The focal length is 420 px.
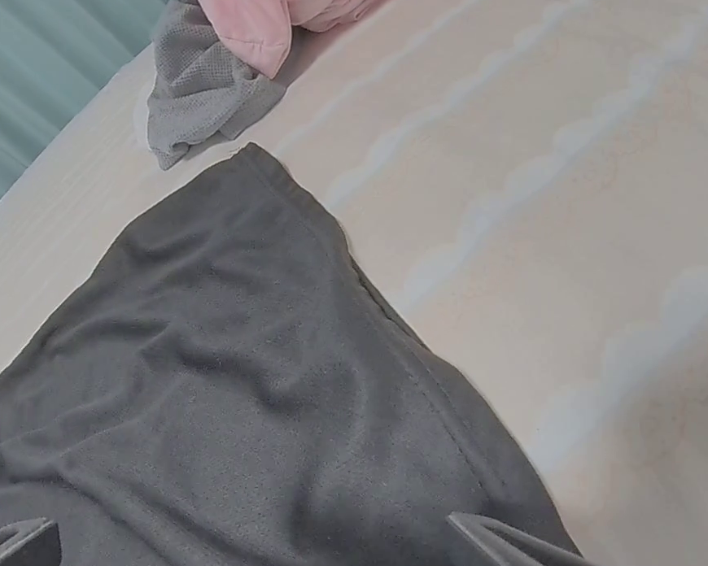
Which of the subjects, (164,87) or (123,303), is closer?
(123,303)

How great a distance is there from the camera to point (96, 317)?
0.255 metres

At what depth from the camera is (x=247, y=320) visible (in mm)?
192

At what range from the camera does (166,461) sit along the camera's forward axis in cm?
16.6

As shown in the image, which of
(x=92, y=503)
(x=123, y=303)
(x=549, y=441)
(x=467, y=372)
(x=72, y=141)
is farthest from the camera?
(x=72, y=141)

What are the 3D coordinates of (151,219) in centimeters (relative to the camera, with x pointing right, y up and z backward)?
(-14.1, 4.7, -27.6)

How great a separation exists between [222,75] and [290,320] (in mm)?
249

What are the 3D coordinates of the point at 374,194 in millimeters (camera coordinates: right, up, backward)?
(11, 43, -212)

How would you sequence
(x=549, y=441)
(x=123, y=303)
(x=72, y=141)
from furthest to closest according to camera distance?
(x=72, y=141)
(x=123, y=303)
(x=549, y=441)

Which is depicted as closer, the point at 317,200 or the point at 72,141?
the point at 317,200

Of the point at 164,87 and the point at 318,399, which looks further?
the point at 164,87

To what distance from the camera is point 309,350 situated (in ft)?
0.538

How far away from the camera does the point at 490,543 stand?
0.078m

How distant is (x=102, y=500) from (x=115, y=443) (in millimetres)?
31

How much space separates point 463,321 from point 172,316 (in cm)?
15.4

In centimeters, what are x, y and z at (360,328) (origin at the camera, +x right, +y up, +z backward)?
(0.3, -1.7, -16.1)

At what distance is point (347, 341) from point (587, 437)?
8.7 centimetres

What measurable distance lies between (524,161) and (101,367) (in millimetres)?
257

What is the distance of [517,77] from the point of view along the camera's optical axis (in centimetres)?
21.3

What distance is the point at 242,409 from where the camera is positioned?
0.544 feet

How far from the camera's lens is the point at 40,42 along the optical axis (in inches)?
40.99

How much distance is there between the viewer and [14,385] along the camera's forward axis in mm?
266
